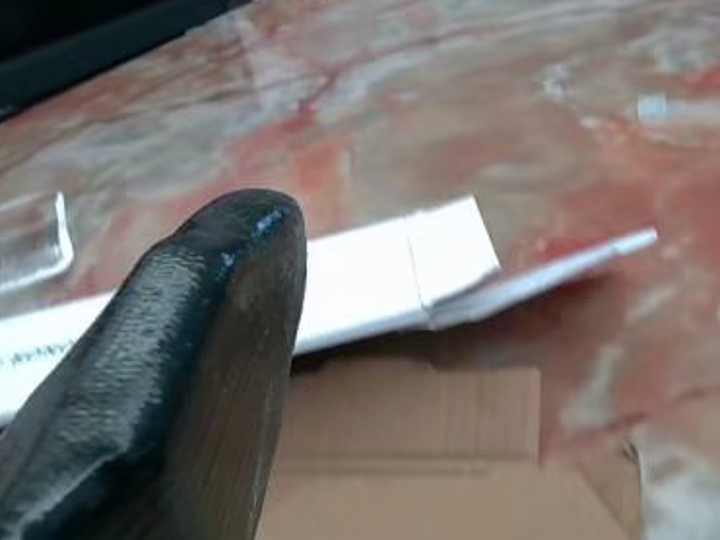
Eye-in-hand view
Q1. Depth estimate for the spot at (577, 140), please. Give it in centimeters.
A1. 36.9 centimeters.

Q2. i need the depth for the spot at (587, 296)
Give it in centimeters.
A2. 25.8 centimeters.

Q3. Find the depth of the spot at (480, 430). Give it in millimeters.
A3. 213 millimeters.

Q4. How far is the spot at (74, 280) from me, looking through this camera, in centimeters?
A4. 38.0 centimeters.

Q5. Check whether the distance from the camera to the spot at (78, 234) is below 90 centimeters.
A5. Yes.

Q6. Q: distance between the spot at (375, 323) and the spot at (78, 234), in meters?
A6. 0.258 meters.

